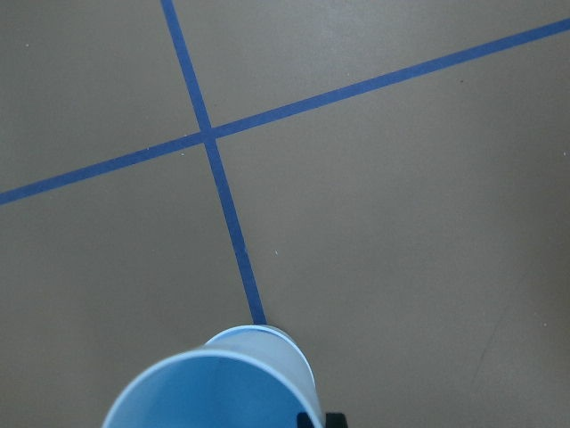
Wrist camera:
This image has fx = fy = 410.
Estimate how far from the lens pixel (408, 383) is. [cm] Depth: 31.4 cm.
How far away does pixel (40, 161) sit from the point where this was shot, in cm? Somewhere near 34.9 cm.
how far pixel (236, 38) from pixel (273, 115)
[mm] Close to 77 mm.
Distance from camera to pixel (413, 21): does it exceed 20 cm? Yes
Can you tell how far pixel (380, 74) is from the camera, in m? Estimated at 0.348 m.
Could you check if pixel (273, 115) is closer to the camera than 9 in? No
